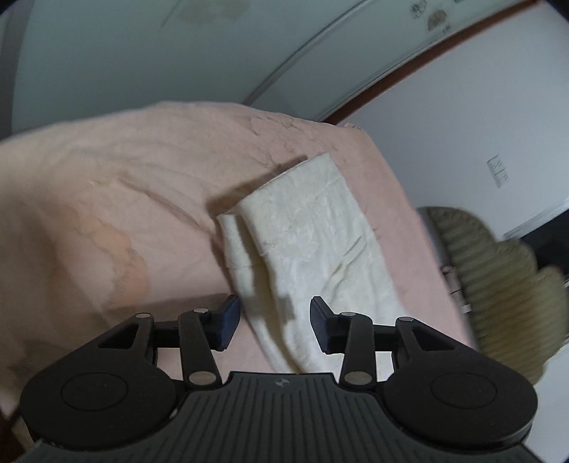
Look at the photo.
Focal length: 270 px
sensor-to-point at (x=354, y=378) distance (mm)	62
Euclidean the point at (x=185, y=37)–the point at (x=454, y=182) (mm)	1503
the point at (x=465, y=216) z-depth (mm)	1277
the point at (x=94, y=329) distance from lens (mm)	102
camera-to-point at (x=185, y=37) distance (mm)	440
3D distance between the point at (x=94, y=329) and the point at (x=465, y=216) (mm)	1667
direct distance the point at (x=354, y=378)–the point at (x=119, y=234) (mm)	138
